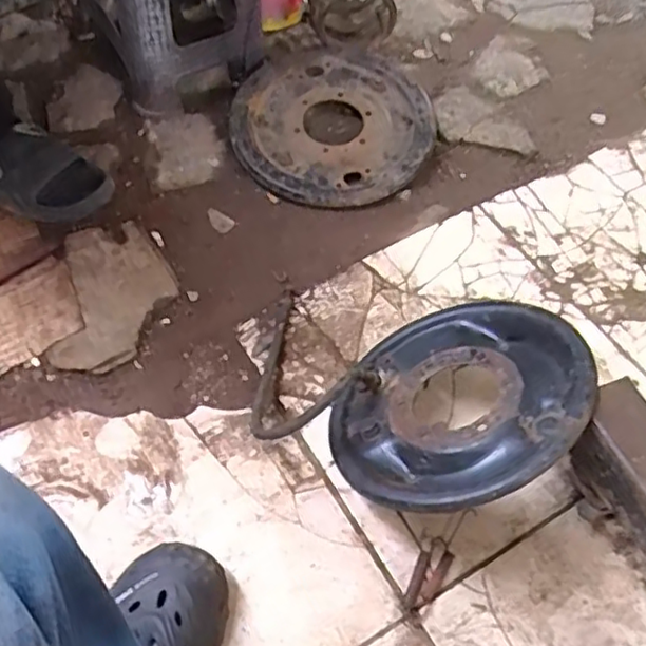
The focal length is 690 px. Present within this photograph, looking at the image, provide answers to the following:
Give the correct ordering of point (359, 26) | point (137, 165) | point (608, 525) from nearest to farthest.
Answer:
1. point (608, 525)
2. point (137, 165)
3. point (359, 26)

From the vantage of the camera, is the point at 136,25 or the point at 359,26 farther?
the point at 359,26

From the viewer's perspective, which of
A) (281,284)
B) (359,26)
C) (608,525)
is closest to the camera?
(608,525)

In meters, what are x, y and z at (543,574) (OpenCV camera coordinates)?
(0.223, 0.256, 0.701)

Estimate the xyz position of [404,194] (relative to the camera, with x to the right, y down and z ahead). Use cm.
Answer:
(11.6, -18.2, 98.2)

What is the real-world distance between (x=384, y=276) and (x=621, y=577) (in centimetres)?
44.3

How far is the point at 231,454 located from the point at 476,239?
0.443 meters

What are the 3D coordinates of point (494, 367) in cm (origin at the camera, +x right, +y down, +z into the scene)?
(17.8, 4.6, 71.5)

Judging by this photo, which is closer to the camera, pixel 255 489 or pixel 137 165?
pixel 255 489

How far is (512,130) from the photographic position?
1.037 m

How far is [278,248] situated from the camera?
94.5cm

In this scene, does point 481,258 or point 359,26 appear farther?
point 359,26

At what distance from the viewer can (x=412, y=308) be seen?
2.914ft

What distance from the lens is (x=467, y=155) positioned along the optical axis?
3.330 feet

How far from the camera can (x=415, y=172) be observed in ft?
3.258

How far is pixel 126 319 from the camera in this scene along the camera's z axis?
33.19 inches

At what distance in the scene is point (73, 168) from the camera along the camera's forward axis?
0.947 metres

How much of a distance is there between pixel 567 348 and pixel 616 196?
424mm

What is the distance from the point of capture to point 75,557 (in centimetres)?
40.8

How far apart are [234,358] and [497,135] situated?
0.521 metres

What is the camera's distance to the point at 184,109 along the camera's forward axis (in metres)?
1.062

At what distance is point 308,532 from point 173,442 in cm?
18.4

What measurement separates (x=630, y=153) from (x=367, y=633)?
0.783 meters
